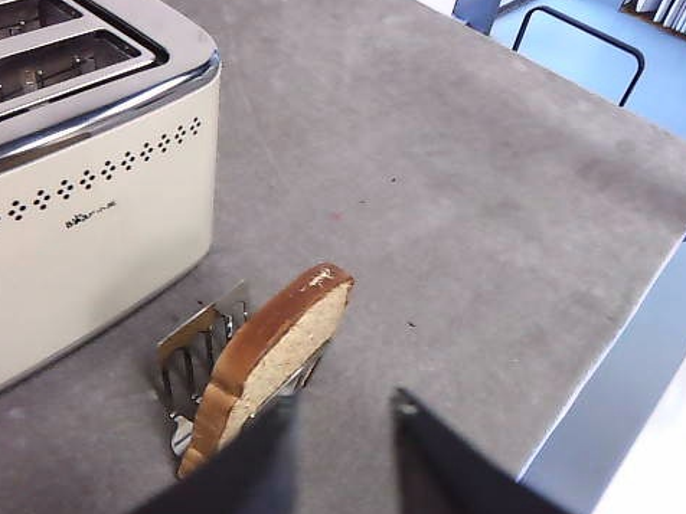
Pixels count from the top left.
How much more forward travel do the fingers need to be level with the toaster, in centimeters? No need to be exact. Just the number. 21
Is the rack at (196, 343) inside 90 cm of the manipulator's finger tips? Answer yes or no. yes
Is the toaster positioned to the left or right of the gripper in this frame? left
Where is the bread left-right relative to the gripper fingers, and how far, in centimeters? No need to be exact. Just the number. Count right as positive. -3
Give the along-axis distance from the fingertip plane to the bread. (in centimeters) No need to be exact. Just the number. 18
